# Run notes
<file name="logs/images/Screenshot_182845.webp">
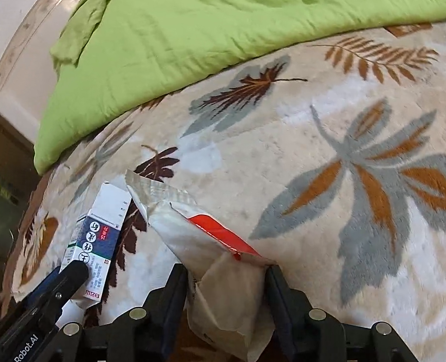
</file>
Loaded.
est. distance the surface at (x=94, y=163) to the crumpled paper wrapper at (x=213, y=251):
13 in
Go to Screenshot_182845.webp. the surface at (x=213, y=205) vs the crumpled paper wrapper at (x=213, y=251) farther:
the surface at (x=213, y=205)
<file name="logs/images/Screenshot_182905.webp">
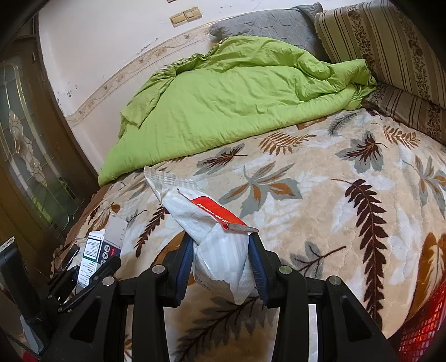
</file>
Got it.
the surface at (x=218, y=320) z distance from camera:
6 in
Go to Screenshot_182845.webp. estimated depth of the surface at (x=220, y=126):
9 in
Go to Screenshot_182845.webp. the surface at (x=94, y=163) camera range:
14 in
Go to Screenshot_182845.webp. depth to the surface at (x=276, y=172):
6 in
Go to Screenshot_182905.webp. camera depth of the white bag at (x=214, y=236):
4 in
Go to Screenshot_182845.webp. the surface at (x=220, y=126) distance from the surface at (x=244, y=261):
6 in
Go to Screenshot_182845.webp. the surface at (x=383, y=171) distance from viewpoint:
5 in
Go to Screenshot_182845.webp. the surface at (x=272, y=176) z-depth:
6 in
